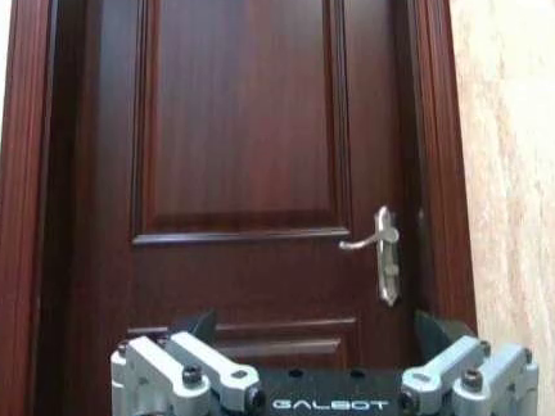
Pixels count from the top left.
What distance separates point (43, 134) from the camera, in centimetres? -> 78.3
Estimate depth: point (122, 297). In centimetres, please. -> 84.2
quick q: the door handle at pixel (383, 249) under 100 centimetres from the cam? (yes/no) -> Yes.
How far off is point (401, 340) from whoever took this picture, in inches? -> 32.5
